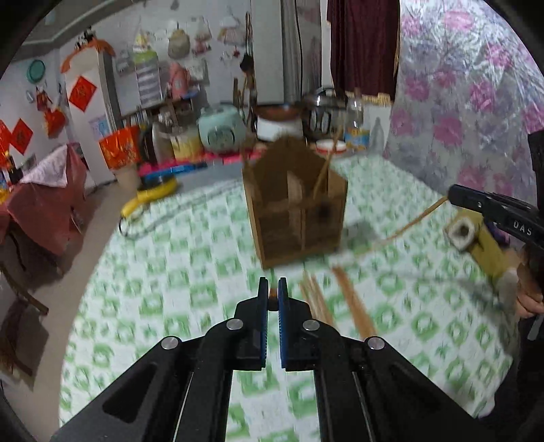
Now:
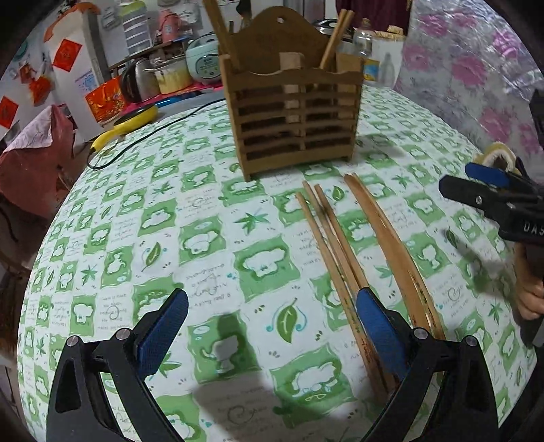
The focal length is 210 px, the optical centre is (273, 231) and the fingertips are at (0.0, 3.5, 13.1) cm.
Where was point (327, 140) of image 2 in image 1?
[320, 239]
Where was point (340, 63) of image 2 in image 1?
[330, 179]
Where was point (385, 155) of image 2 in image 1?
[365, 240]
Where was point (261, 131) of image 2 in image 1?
[274, 238]
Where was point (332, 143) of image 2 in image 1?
[323, 241]
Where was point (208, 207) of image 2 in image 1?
[240, 291]
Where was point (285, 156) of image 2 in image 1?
[291, 255]
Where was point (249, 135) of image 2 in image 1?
[266, 242]
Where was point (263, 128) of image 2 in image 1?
[276, 237]
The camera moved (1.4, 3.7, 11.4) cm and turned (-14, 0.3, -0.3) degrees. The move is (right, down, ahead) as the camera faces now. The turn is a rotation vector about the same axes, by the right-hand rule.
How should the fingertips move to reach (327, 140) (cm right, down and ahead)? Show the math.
Same point in image 1: (320, 239)
Lens distortion: too large to triangulate
Depth by eye ~ 22.4 cm
Right of the camera ~ 6.4 cm
Down from the camera ~ -10.7 cm
From the fingertips = (right, down, depth) - fingertips = (6.4, -10.7, 22.4) - (0.0, 3.5, 13.1) = (6.4, -14.2, 9.3) cm
Between the fingers? no
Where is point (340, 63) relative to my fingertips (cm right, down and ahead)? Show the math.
Same point in image 1: (330, 179)
Lens distortion: too large to triangulate
Depth by eye ~ 17.8 cm
Right of the camera ~ 7.9 cm
Down from the camera ~ -19.9 cm
From the fingertips = (right, down, depth) - fingertips = (7.9, -19.9, 17.8) - (0.0, 3.5, 13.1) = (7.9, -23.4, 4.7) cm
Between the fingers? no
